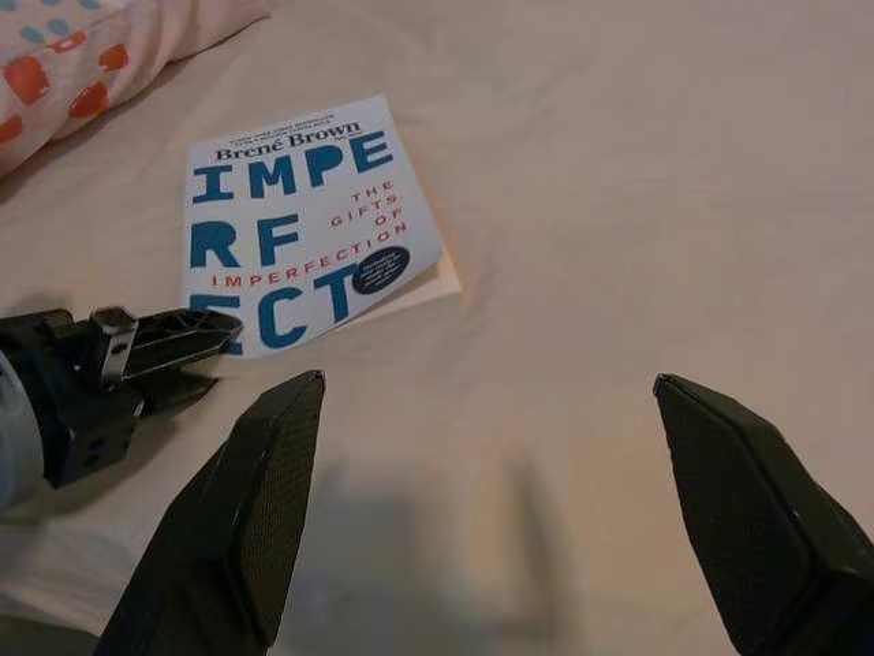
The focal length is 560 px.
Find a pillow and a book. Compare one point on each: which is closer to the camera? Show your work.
Pillow: at (77, 58), depth ≈ 38.8 cm
Book: at (310, 224), depth ≈ 30.5 cm
Comparison: 30.5 < 38.8
Answer: book
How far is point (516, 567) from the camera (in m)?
0.188
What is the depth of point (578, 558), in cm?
18.7
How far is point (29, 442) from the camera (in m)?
0.184
